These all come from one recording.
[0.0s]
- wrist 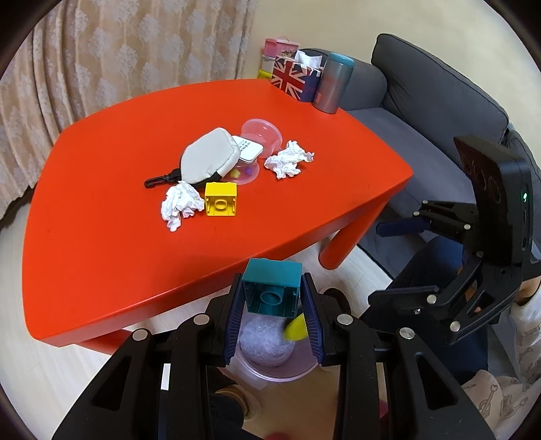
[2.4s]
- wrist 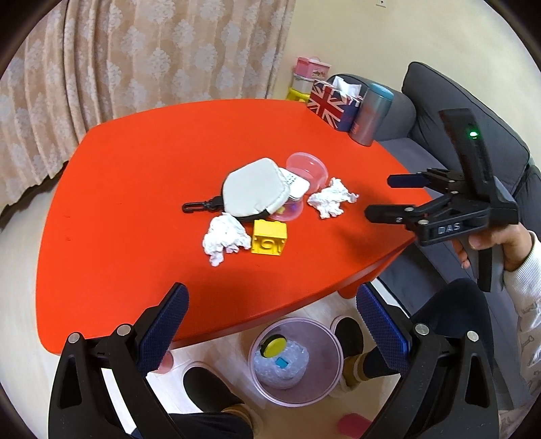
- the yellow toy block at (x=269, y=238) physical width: 34 mm
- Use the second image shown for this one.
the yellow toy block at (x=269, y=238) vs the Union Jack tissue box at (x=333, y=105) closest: the yellow toy block
